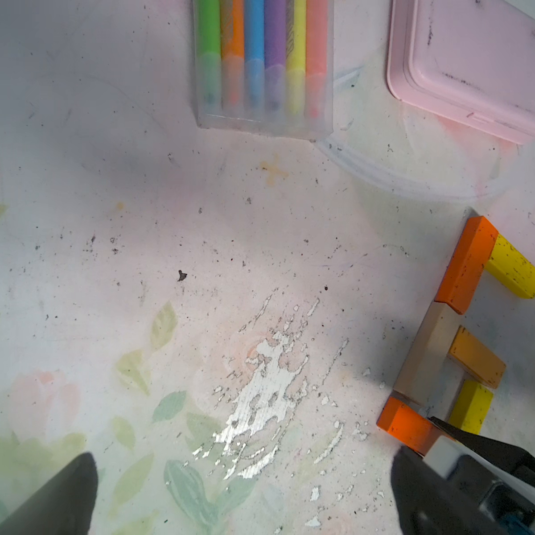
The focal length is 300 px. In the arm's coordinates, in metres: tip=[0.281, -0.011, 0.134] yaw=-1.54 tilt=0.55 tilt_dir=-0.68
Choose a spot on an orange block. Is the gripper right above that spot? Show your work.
Orange block: pixel (474, 248)
Going straight down, the gripper lands at: (178, 352)
Gap right in the image ≈ 0.277 m
Gap up in the image ≈ 0.070 m
Image right, in the arm's axes = (cos(yaw), sin(yaw)) = (cos(-1.54), sin(-1.54)) = (0.031, -1.000)
Image up, in the arm's axes = (-sin(yaw), cos(yaw)) = (1.000, 0.031)
Move = gap right × image right + gap up × image up = 0.277 × (0.031, -1.000) + 0.070 × (1.000, 0.031) = (0.079, -0.275) m
New position = tip + move = (0.281, -0.011) + (0.079, -0.275) = (0.360, -0.286) m
Length of the move = √(0.079² + (-0.275)²) = 0.286 m
Lined up (within 0.02 m)? 0.286 ≥ 0.02, so no
